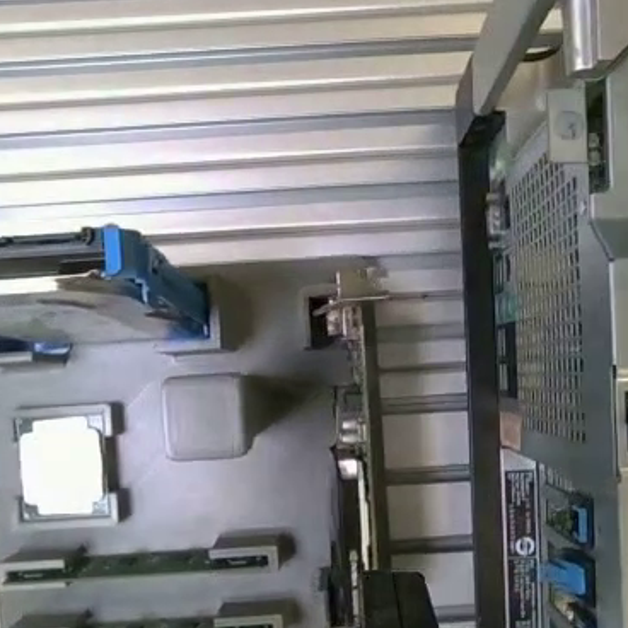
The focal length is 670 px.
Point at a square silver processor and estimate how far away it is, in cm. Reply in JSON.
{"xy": [63, 442], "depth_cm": 35.2}
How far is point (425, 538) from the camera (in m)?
0.38
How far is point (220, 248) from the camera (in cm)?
37.4
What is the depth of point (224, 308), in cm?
35.0
